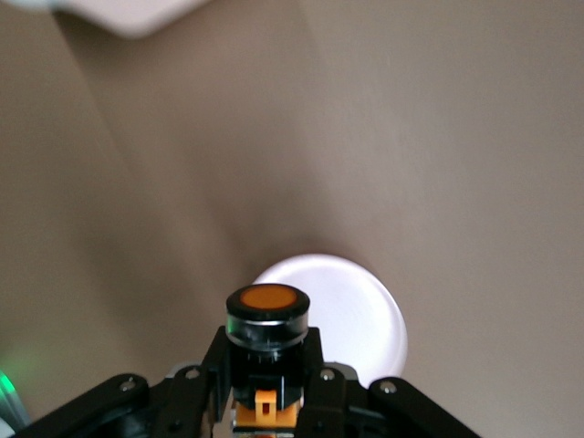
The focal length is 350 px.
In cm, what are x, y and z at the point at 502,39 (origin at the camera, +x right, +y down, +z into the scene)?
(21.0, -18.3, 35.2)

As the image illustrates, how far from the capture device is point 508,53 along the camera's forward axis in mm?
353

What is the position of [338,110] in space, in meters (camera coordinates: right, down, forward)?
(0.047, -0.119, 0.381)

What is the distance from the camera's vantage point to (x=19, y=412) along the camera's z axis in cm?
48.4

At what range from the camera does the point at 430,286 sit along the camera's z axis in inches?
15.47

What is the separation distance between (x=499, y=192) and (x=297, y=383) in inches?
12.97

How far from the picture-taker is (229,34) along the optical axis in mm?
385

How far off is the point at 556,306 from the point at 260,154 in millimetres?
363

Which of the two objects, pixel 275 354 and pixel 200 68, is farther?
pixel 200 68

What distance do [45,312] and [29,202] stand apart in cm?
14.5

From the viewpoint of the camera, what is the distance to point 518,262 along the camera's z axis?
37.8 centimetres

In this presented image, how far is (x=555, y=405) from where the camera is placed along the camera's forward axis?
1.287 feet

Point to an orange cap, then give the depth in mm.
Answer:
(267, 315), 138 mm

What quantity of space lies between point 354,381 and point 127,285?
15.43 inches

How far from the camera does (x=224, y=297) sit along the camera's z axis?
1.396 ft

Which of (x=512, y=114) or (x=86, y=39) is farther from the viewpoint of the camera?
(x=86, y=39)

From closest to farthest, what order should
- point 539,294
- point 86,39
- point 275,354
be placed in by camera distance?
point 275,354, point 539,294, point 86,39

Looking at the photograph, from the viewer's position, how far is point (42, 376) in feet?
1.550
